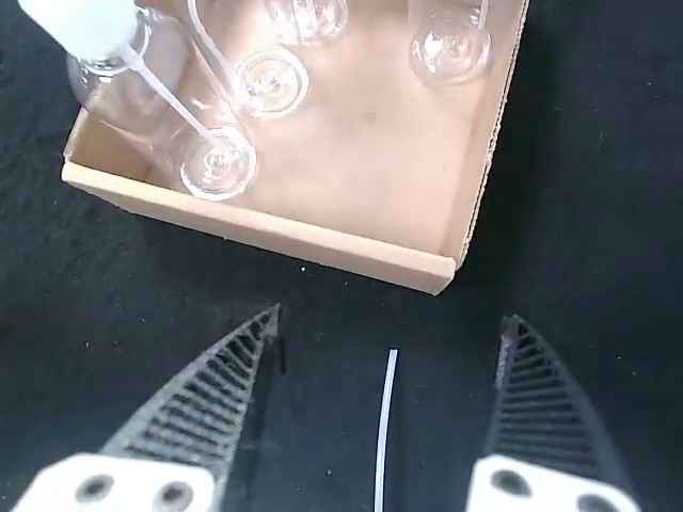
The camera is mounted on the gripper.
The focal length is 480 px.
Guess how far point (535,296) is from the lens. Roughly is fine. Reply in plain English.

Point (535,296) sits about 20 cm away.

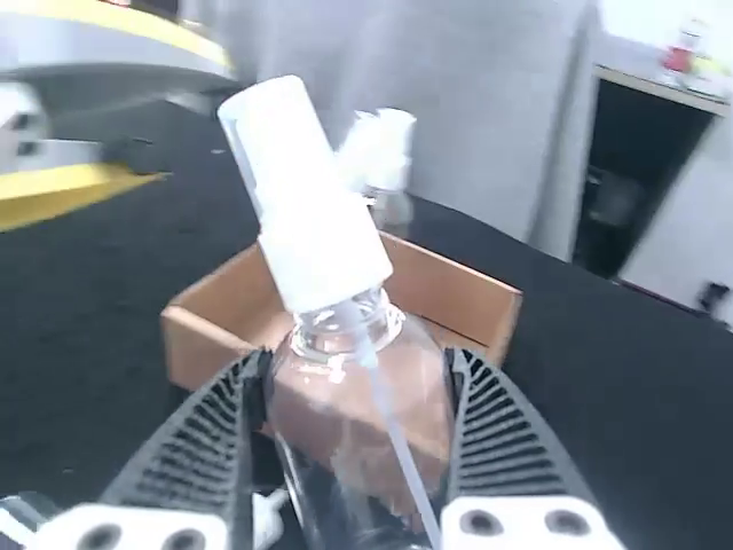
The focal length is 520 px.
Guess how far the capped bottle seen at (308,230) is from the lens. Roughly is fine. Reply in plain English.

The capped bottle seen at (308,230) sits about 10 cm away.

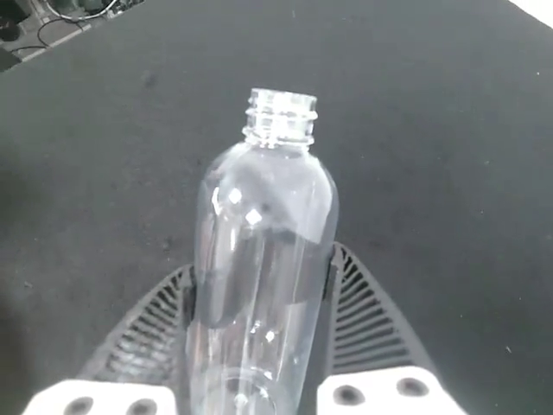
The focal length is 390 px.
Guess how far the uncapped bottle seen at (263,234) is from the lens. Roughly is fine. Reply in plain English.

The uncapped bottle seen at (263,234) sits about 11 cm away.

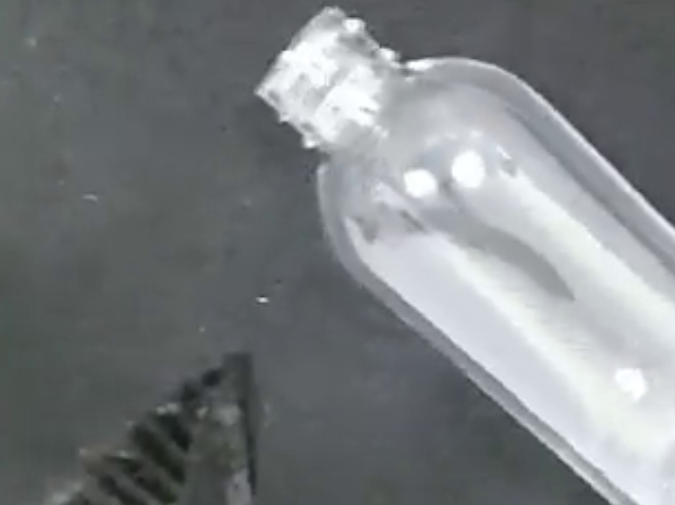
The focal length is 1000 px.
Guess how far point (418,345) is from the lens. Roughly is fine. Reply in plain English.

Point (418,345) sits about 20 cm away.

